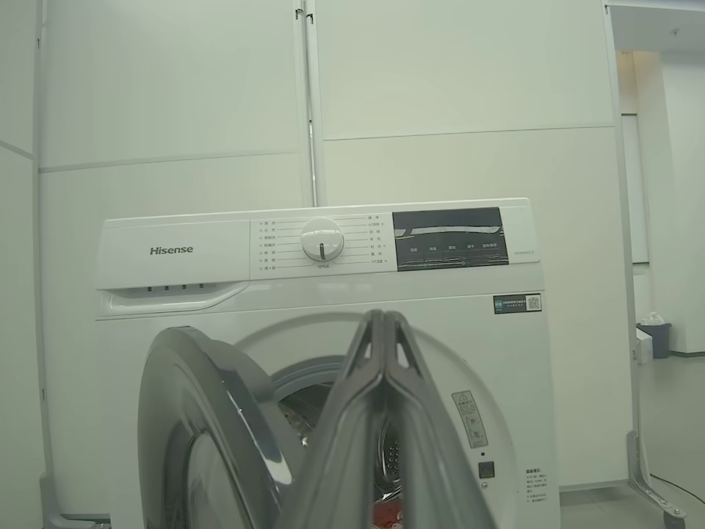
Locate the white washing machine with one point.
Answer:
(317, 293)

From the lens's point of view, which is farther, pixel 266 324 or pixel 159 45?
pixel 159 45

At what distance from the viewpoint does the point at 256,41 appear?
3.296 ft

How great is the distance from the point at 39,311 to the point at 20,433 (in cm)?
32.2

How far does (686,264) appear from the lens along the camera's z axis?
2407mm

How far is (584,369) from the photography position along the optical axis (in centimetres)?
98.5

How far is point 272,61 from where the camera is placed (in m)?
1.003

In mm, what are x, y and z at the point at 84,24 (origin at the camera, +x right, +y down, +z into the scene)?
(-763, -681, 1016)

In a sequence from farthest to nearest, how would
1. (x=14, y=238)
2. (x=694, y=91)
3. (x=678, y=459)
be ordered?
(x=694, y=91), (x=678, y=459), (x=14, y=238)

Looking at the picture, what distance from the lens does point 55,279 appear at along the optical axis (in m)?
1.023

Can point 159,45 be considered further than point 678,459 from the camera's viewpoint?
No

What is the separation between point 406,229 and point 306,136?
26.01 inches

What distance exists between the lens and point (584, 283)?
0.977 meters

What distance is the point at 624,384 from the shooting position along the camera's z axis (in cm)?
98.3

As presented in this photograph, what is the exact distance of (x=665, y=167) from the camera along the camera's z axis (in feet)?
7.885

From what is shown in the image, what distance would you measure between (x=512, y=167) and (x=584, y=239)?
29.0cm

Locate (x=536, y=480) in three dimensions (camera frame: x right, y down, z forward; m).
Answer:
(0.226, 0.266, 0.428)

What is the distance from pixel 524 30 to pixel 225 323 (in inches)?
42.99
